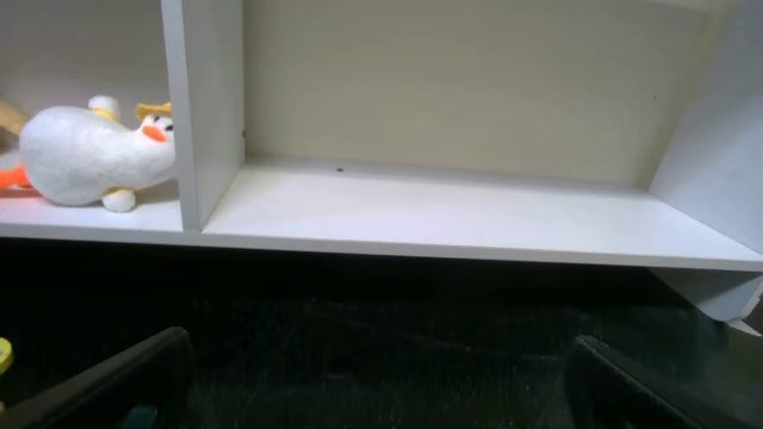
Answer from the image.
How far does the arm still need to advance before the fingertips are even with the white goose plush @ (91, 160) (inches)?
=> The white goose plush @ (91, 160) is 7.1 in ahead.
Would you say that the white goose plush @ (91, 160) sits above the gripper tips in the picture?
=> Yes.
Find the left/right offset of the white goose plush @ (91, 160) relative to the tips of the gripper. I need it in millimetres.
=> 226 mm left.
